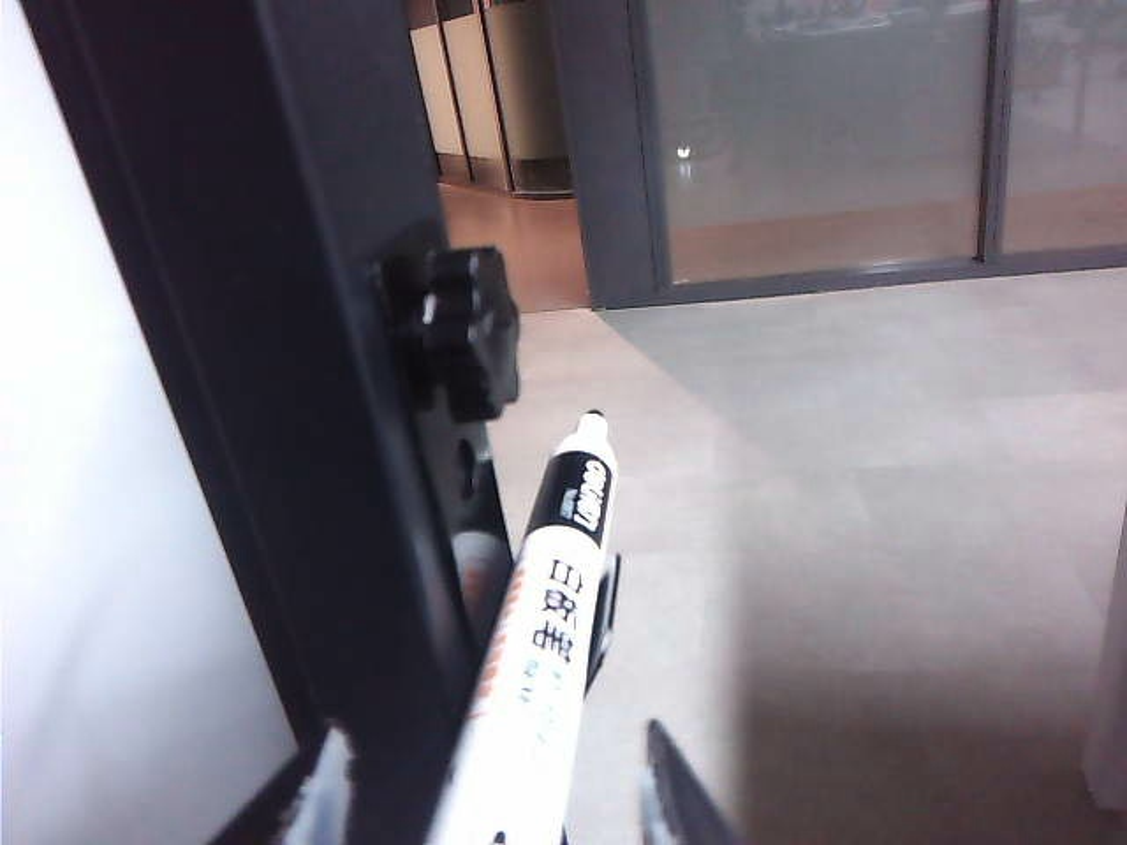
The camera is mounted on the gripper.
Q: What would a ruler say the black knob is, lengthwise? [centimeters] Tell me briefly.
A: around 2.3 cm
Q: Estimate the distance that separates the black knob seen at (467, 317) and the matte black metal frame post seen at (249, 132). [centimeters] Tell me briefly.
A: They're about 3.1 cm apart.
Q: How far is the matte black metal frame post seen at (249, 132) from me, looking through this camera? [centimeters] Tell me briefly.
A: Close to 8.6 cm.
